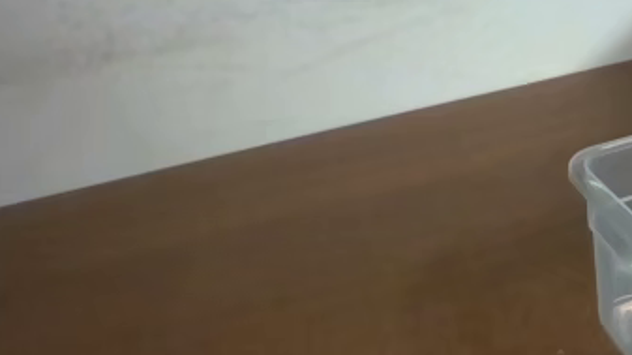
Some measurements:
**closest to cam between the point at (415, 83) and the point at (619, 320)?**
the point at (619, 320)

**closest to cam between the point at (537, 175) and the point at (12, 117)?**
the point at (537, 175)

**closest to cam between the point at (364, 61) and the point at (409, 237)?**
the point at (409, 237)

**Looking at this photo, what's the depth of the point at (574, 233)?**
approx. 386 mm

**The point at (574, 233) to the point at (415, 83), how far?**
approx. 278 mm

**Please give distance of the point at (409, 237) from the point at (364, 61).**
approx. 238 mm

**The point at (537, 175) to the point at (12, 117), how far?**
approx. 487 mm

